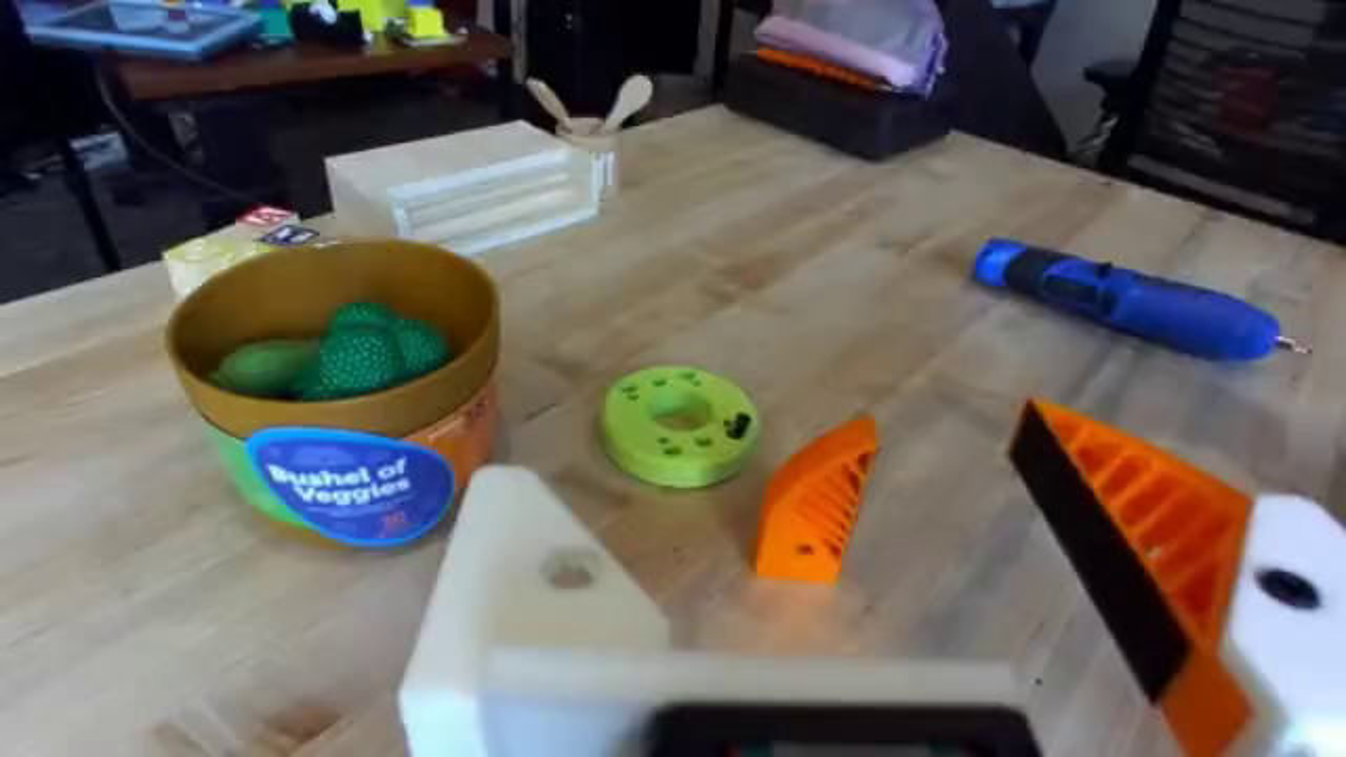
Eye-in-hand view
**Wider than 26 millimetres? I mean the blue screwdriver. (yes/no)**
Yes

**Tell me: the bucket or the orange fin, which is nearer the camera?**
The orange fin

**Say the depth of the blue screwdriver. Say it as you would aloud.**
Five hundred fifty-eight millimetres

